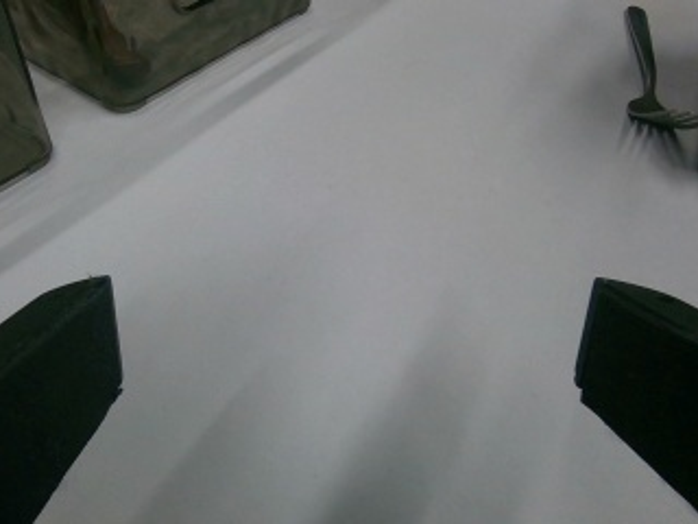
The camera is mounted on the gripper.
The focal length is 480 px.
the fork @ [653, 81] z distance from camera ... 30 centimetres
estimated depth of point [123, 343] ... 13 centimetres
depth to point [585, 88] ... 29 centimetres
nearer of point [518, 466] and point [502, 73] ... Point [518, 466]
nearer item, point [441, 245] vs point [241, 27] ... Point [441, 245]
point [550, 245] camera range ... 20 centimetres
